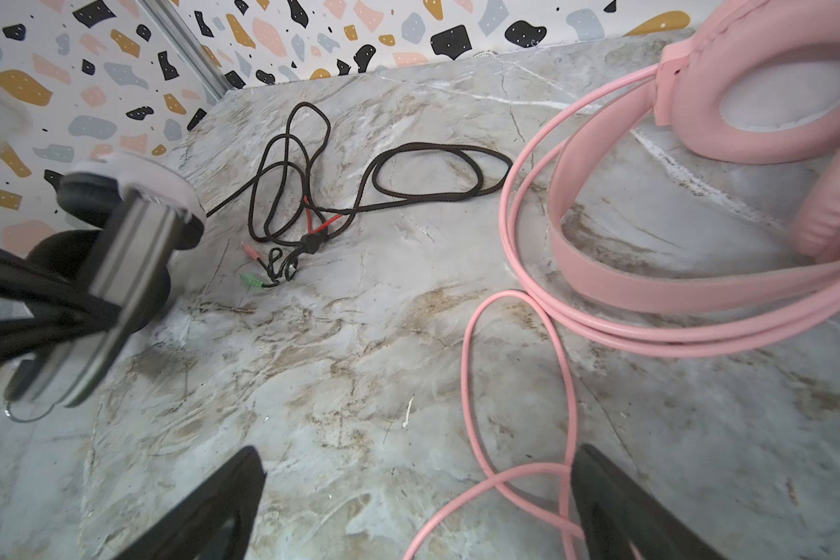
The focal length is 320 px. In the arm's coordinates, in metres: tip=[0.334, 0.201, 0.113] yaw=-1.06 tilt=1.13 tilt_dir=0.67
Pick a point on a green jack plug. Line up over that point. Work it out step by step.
Green jack plug: at (251, 280)
Spot straight below the gripper: (473, 491)
Gap right in the picture ≈ -0.198 m
Gap up in the picture ≈ 0.173 m
Picture right, in the arm's axes = (cos(yaw), sin(yaw)) = (cos(-1.06), sin(-1.06)) = (0.489, -0.872)
Picture up, in the arm's axes = (-sin(yaw), cos(yaw)) = (0.872, 0.489)
Move = gap right × picture right + gap up × picture up = -0.198 × (0.489, -0.872) + 0.173 × (0.872, 0.489) = (0.054, 0.257) m
Target = tip + move = (0.334, 0.201) + (0.054, 0.257) = (0.388, 0.458) m
Length of the move = √(0.054² + 0.257²) = 0.263 m
Lined up before the move (within 0.02 m)? 0.263 ≥ 0.02, so no
